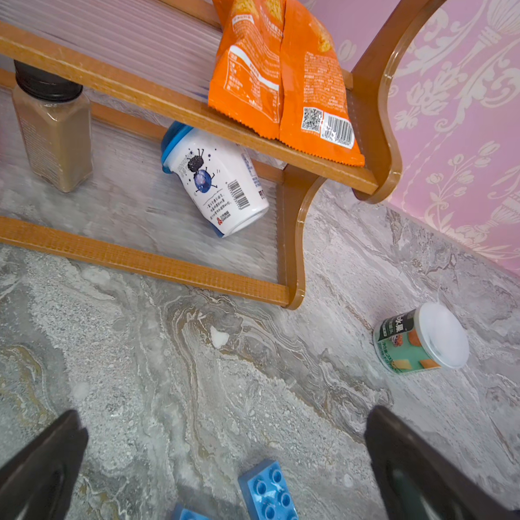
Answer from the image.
In this picture, the orange snack packet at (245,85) is positioned, with respect to the rack at (5,38), to the right.
Vertical direction in the photo, the orange snack packet to the blue brick at (268,499): down.
toward the rack at (5,38), the camera-relative depth direction for the blue brick at (268,499): closer
In this photo, the way the rack at (5,38) must go, left or right, to reach the blue brick at (268,499) is right.
The way the blue brick at (268,499) must go, vertically in the frame, to land at the rack at (5,38) is up.
